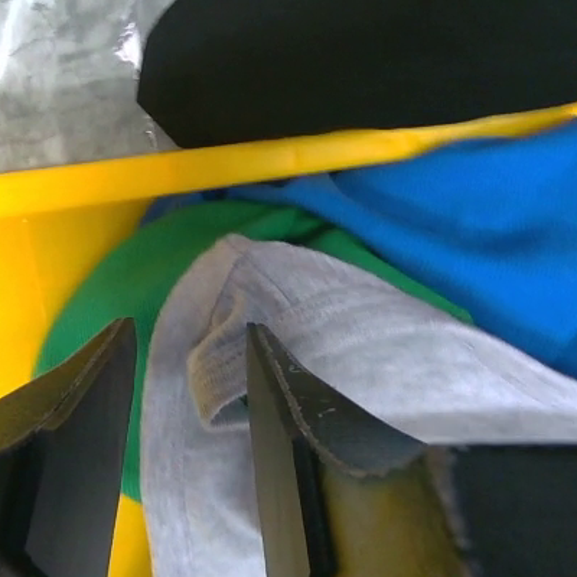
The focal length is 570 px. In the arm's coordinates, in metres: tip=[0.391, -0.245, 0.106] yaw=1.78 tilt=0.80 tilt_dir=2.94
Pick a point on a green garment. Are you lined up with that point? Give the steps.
Green garment: pixel (130, 284)
Going straight down, the gripper lands at: (153, 303)
Gap right in the image ~ -0.004 m
Gap up in the image ~ 0.003 m
Image right, in the arm's axes = (cos(yaw), sin(yaw)) = (cos(1.78), sin(1.78)) = (-0.208, 0.978)
Image up, in the arm's axes = (-sin(yaw), cos(yaw)) = (-0.978, -0.208)
Move = gap right * image right + gap up * image up = -0.004 * (-0.208, 0.978) + 0.003 * (-0.978, -0.208) = (-0.002, -0.005) m
Goal = tip + move = (0.391, -0.245) + (-0.002, -0.005) = (0.389, -0.250) m
Length of the move = sqrt((-0.002)**2 + (-0.005)**2) = 0.005 m
Lined up (within 0.02 m)? 0.005 < 0.02, so yes
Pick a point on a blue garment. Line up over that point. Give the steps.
Blue garment: pixel (524, 230)
Going straight down, the gripper lands at: (153, 303)
Gap right in the image ~ 0.114 m
Gap up in the image ~ 0.024 m
Image right, in the arm's axes = (cos(yaw), sin(yaw)) = (cos(1.78), sin(1.78)) = (-0.208, 0.978)
Image up, in the arm's axes = (-sin(yaw), cos(yaw)) = (-0.978, -0.208)
Move = gap right * image right + gap up * image up = 0.114 * (-0.208, 0.978) + 0.024 * (-0.978, -0.208) = (-0.047, 0.107) m
Goal = tip + move = (0.391, -0.245) + (-0.047, 0.107) = (0.344, -0.138) m
Length of the move = sqrt((-0.047)**2 + 0.107**2) = 0.117 m
Lined up before the move (within 0.02 m)? 0.117 >= 0.02, so no
